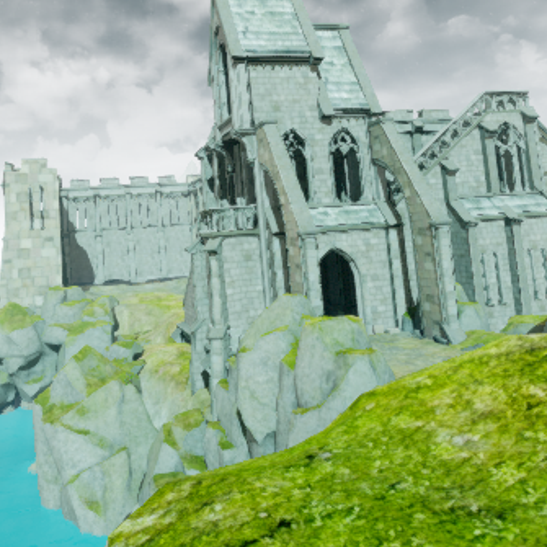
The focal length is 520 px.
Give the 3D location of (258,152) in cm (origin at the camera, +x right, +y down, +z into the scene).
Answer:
(-85, -665, 2791)

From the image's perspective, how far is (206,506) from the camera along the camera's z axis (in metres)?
1.18

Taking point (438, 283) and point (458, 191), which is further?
point (458, 191)

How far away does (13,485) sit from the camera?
105 ft

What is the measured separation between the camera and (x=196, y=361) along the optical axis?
30.5m

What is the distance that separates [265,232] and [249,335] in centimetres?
654

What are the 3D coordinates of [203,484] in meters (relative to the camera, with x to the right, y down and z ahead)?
(-0.18, 0.48, 1.32)

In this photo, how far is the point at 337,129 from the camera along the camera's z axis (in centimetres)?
2980

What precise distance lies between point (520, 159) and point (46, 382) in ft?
130

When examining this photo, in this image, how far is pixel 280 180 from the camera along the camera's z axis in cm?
2560

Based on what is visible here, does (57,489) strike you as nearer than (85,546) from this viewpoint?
No

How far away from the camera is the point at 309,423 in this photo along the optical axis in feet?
63.0

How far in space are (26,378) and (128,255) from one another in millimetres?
20846

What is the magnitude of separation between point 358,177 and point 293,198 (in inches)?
378

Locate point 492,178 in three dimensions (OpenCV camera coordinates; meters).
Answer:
(13.33, -6.15, 34.10)

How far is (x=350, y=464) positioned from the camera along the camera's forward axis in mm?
1315

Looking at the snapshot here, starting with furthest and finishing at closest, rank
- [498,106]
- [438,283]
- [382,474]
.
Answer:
[498,106], [438,283], [382,474]

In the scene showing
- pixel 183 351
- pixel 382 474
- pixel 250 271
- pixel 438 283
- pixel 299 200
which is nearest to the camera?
pixel 382 474

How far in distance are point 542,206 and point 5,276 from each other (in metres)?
41.5

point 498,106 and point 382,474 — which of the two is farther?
point 498,106

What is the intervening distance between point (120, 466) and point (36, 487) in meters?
8.01

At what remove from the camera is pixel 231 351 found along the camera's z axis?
28443 millimetres

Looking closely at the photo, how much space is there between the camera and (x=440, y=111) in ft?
133
